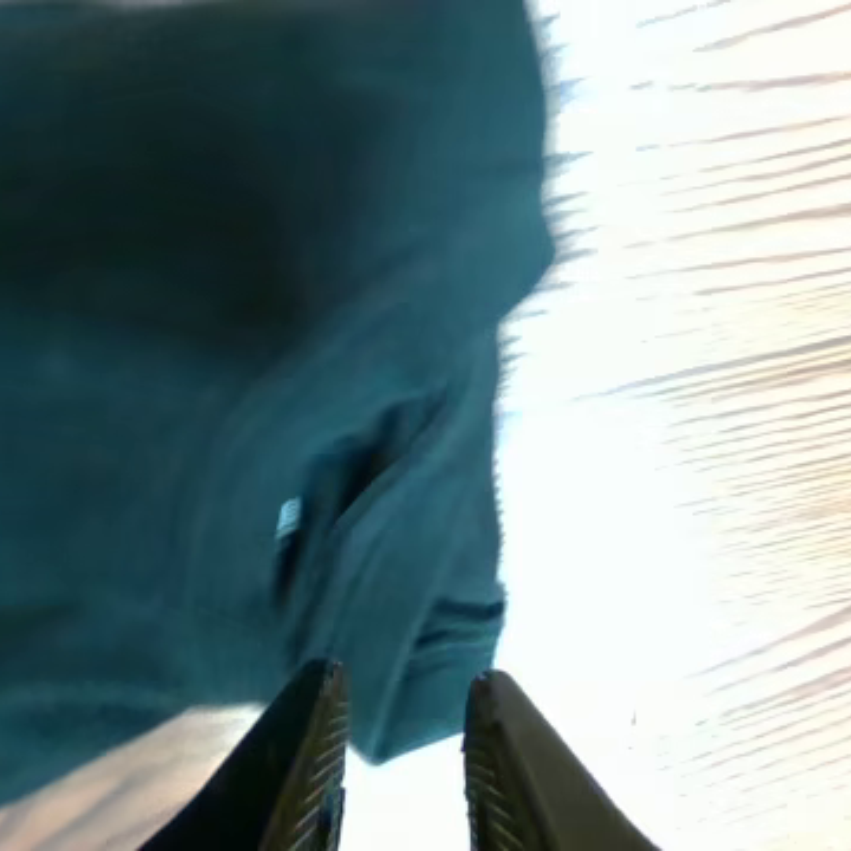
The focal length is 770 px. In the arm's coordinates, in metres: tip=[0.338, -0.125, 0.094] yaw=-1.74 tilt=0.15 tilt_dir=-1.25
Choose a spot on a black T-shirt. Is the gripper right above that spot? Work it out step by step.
Black T-shirt: pixel (102, 258)
Spot straight below the gripper: (354, 415)
Error right in the image: about -0.054 m
Error up in the image: about 0.037 m
Image right, in the arm's axes = (cos(yaw), sin(yaw)) = (cos(-1.74), sin(-1.74)) = (-0.168, -0.986)
Image up, in the arm's axes = (-sin(yaw), cos(yaw)) = (0.986, -0.168)
Move = error right * image right + error up * image up = -0.054 * (-0.168, -0.986) + 0.037 * (0.986, -0.168) = (0.046, 0.047) m
Goal = tip + move = (0.338, -0.125) + (0.046, 0.047) = (0.384, -0.078) m
Length of the move = sqrt(0.046^2 + 0.047^2) = 0.066 m
Lined up (within 0.02 m)? 0.066 >= 0.02, so no
